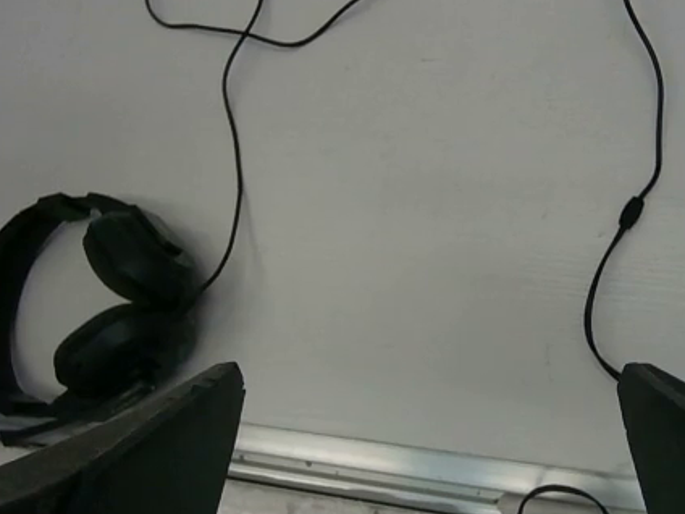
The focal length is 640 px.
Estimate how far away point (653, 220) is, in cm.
39.8
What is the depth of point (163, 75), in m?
0.515
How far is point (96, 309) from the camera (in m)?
0.491
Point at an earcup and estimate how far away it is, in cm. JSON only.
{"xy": [131, 251], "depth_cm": 41.7}
